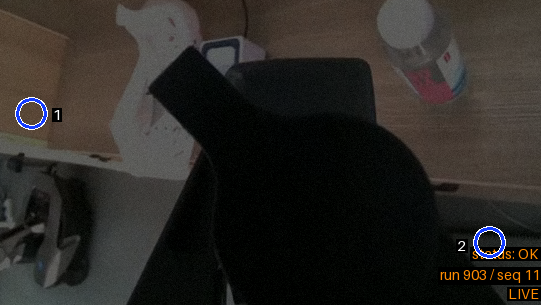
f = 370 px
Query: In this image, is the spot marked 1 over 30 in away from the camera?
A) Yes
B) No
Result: A) Yes
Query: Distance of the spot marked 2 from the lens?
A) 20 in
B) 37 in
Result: B) 37 in
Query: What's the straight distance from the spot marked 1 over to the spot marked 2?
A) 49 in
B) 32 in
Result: A) 49 in
